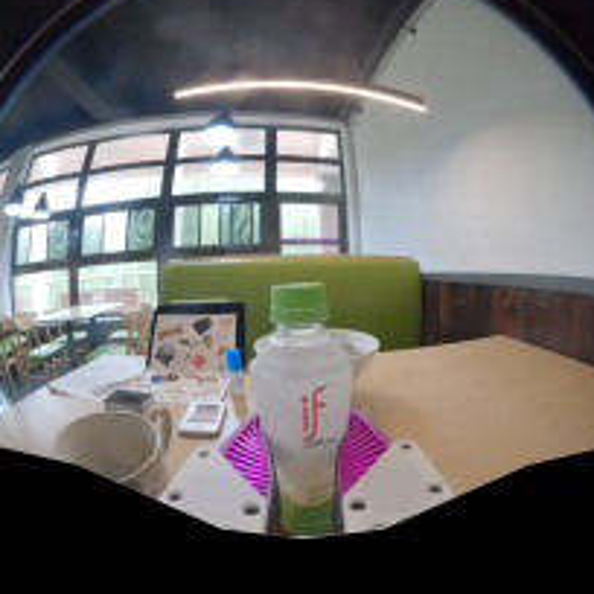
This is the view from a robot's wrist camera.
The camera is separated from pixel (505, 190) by 32.8 in.
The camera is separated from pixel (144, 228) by 106.1 in.
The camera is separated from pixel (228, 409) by 14.2 in.
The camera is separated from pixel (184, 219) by 112.1 in.
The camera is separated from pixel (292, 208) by 125.3 in.
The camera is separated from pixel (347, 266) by 48.3 in.
